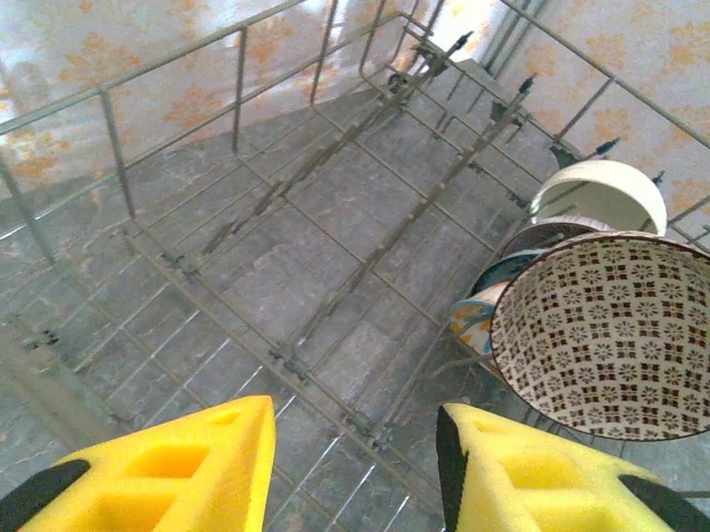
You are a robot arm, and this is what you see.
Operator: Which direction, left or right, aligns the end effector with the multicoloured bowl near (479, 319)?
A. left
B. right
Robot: B.
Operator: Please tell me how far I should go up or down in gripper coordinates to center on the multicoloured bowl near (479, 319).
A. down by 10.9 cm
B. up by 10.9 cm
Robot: A.
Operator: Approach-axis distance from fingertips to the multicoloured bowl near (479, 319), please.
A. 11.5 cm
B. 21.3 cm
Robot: B.
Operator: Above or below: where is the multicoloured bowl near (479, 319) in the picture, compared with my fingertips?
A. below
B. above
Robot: B.
